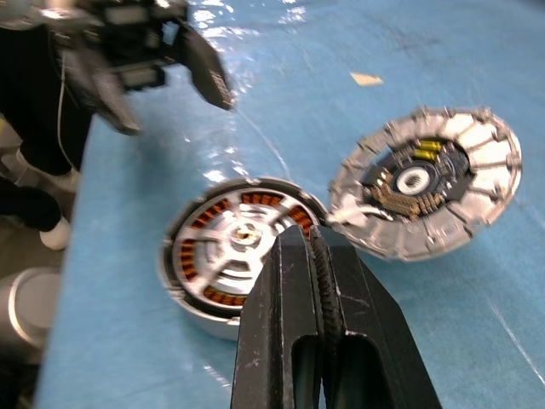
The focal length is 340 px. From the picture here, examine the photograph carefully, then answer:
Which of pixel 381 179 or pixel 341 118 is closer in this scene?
pixel 381 179

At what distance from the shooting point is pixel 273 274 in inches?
2.96

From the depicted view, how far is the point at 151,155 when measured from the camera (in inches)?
12.01

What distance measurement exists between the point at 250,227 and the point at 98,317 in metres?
0.11

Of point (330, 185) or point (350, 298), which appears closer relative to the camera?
point (350, 298)

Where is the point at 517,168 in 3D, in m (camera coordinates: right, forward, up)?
(0.109, 0.148, 0.016)

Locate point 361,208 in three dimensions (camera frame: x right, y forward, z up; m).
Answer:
(0.051, 0.186, -0.002)

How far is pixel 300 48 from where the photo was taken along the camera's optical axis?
0.41 meters

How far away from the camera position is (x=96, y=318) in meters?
0.21

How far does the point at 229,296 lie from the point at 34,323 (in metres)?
0.24

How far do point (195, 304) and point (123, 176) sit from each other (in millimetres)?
164

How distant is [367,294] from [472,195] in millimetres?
113

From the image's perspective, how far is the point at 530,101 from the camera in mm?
306

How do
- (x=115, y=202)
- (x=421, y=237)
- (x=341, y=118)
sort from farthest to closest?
(x=341, y=118) > (x=115, y=202) > (x=421, y=237)

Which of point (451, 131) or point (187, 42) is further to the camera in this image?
point (187, 42)

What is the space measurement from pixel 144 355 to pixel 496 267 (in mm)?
217

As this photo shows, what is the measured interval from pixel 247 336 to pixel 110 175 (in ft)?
0.89

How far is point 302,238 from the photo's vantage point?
86 millimetres

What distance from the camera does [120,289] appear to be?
0.22 m

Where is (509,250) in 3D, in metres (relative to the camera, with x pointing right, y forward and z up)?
(0.153, 0.213, -0.029)

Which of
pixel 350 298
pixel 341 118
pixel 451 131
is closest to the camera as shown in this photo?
pixel 350 298

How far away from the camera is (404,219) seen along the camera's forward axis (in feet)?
0.56

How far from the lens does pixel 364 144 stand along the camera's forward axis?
213mm
